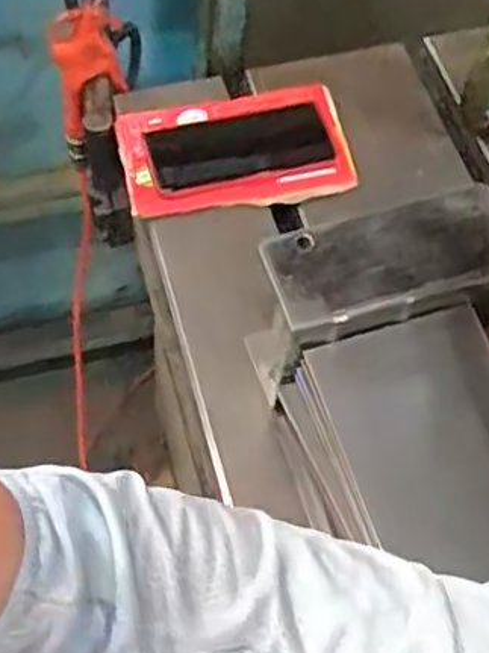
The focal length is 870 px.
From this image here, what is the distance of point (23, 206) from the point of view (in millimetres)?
1308

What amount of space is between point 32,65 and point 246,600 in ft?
3.22

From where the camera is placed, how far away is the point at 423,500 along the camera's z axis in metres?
0.63

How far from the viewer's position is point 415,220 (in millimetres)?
607

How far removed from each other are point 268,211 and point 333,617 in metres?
0.49

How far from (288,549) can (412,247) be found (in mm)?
304

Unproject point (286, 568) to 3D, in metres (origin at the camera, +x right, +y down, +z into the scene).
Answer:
(0.017, 0.095, 0.340)

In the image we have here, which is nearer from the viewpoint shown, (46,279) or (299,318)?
(299,318)

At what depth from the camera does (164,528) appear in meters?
0.34

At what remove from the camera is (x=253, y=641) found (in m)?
0.33

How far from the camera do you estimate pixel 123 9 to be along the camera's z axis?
108.4cm

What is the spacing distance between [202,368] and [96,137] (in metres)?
0.25

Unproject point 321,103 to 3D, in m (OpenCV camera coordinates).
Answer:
(0.069, -0.202, 0.823)

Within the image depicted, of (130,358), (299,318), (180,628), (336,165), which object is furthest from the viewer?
(130,358)

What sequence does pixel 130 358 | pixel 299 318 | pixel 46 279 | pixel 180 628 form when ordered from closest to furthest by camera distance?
1. pixel 180 628
2. pixel 299 318
3. pixel 46 279
4. pixel 130 358

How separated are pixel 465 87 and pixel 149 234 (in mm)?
319

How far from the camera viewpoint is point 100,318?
174.1cm

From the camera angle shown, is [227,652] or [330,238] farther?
[330,238]

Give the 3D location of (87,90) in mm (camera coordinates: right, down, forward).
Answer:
(-153, -228, 852)

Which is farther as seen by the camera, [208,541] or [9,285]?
[9,285]

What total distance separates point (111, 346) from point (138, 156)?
1.01 m

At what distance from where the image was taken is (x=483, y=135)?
2.745 feet

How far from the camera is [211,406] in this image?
27.45 inches
